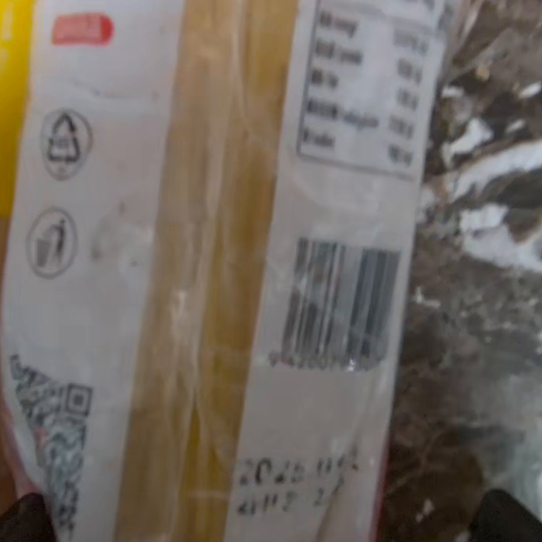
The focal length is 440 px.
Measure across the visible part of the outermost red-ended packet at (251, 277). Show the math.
Actual size: about 6.9 cm
Edges: (7, 251), (406, 294)
Size in pixels = sqrt((406 - 7)^2 + (294 - 251)^2) = 401 px
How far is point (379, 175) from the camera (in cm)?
7.4
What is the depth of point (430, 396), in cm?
9.8
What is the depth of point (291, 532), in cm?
7.7
